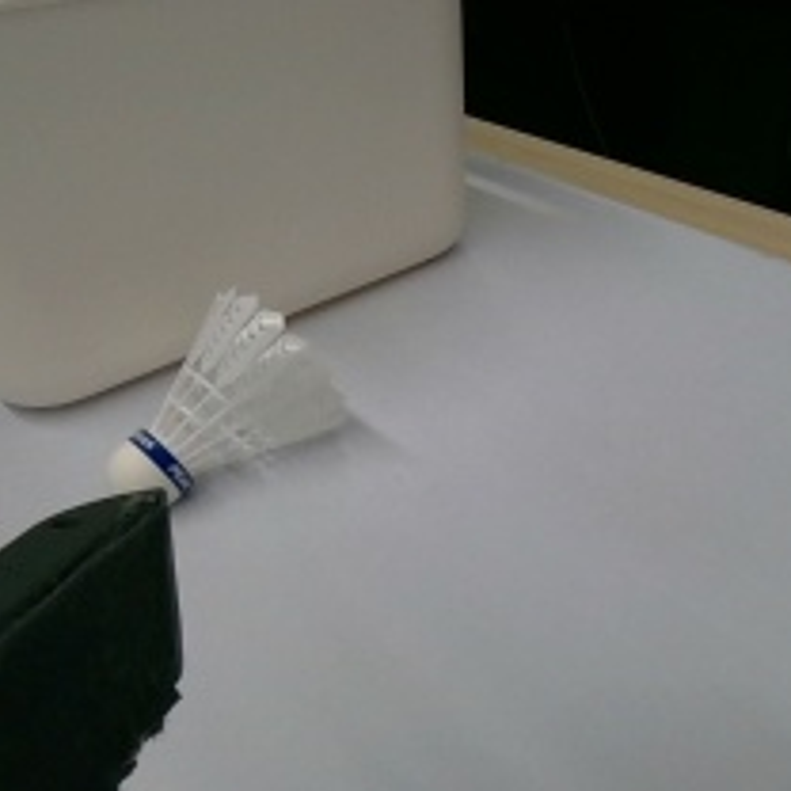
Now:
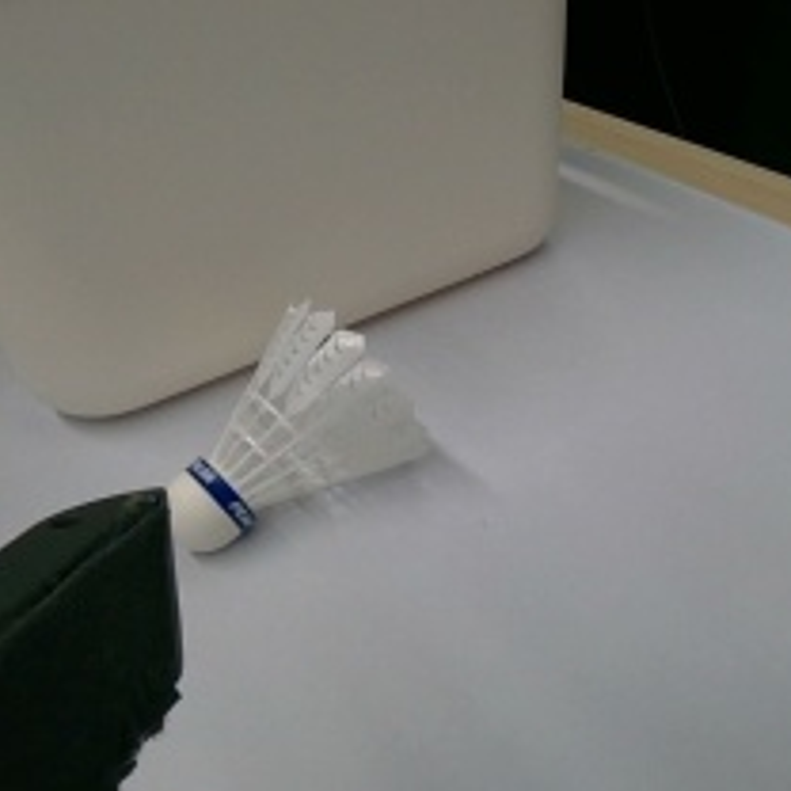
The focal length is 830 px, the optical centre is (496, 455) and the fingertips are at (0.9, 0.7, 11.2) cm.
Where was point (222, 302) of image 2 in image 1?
[157, 297]
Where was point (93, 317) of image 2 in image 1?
[38, 312]
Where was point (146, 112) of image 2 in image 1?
[83, 124]
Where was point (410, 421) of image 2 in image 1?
[330, 390]
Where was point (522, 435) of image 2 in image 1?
[437, 407]
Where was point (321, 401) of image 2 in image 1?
[247, 373]
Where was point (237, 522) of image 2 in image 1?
[177, 484]
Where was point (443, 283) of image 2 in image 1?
[363, 280]
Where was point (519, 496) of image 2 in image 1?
[444, 467]
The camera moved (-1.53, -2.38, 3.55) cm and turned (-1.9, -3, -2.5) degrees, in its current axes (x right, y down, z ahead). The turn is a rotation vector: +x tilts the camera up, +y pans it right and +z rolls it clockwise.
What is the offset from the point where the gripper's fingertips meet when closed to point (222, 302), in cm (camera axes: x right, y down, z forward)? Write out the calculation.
Match in image 1: (157, 297)
Lens distortion: small
Corrected for the turn = (157, 297) rotated by (1.9, 3, 2.5) degrees = (212, 258)
Parallax in y = 258 - 302 = -44 px
Pixels from centre = 258 - 455 = -197 px
Depth = (focal length · move down - pixels from centre · move ahead) / parallax = (830 · (-2.38) - (-197) · 3.55) / (-44) = (-1975.4 - (-699.35)) / (-44) = -1276.05 / (-44) = 29.0 cm
Right of the camera = (x - centre x) · depth / focal length = (222 - 496) · 29.0 / 830 = -9.6 cm
Down from the camera = (y - centre y) · depth / focal length = (302 - 455) · 29.0 / 830 = -5.3 cm
Offset = (right, down, depth) - fingertips = (-9.6, -5.3, 29.0) - (0.9, 0.7, 11.2) = (-10.5, -6.0, 17.8) cm
Is that point where the fingertips would close? no
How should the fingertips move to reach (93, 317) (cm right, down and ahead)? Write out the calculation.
Match in image 1: (38, 312)
Lens distortion: small
Corrected for the turn = (38, 312) rotated by (1.9, 3, 2.5) degrees = (97, 269)
Parallax in y = 269 - 317 = -48 px
Pixels from centre = 269 - 455 = -186 px
Depth = (focal length · move down - pixels from centre · move ahead) / parallax = (830 · (-2.38) - (-186) · 3.55) / (-48) = (-1975.4 - (-660.3)) / (-48) = -1315.1 / (-48) = 27.4 cm
Right of the camera = (x - centre x) · depth / focal length = (93 - 496) · 27.4 / 830 = -13.3 cm
Down from the camera = (y - centre y) · depth / focal length = (317 - 455) · 27.4 / 830 = -4.6 cm
Offset = (right, down, depth) - fingertips = (-13.3, -4.6, 27.4) - (0.9, 0.7, 11.2) = (-14.2, -5.3, 16.2) cm
Is that point where the fingertips would close? no
